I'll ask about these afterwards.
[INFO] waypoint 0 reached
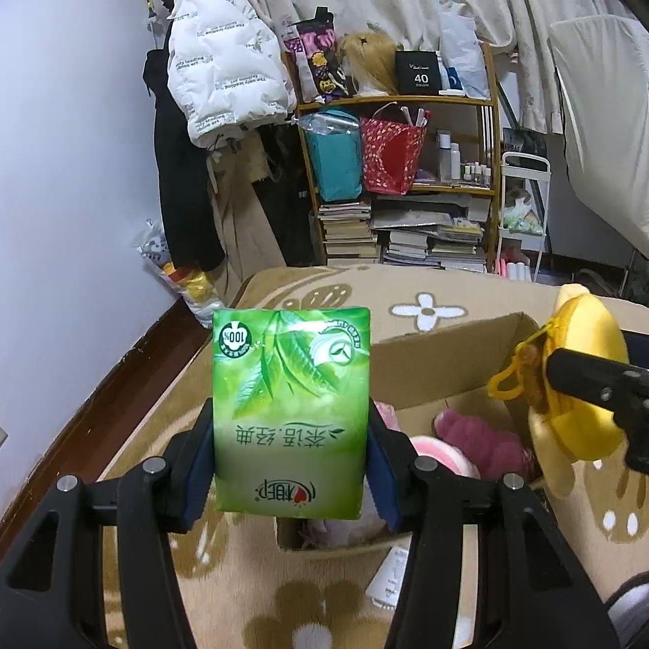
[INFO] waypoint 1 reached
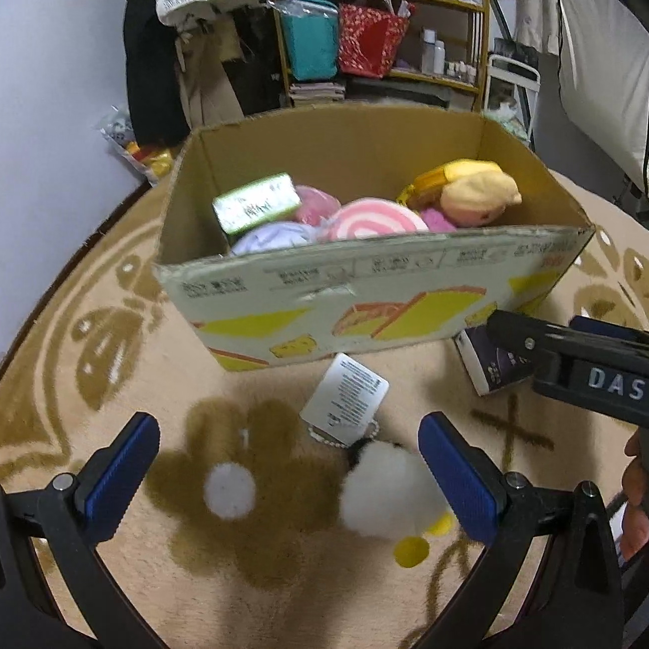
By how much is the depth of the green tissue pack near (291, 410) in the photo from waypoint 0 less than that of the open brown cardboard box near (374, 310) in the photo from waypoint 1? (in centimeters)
6.1 centimeters.
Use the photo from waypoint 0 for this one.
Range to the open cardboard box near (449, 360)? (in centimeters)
About 25.8 centimeters.
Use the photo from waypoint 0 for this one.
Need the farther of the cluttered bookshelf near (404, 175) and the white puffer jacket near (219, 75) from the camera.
The cluttered bookshelf.
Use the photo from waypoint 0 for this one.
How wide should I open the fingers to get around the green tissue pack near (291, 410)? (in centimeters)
About 5.1 centimeters.
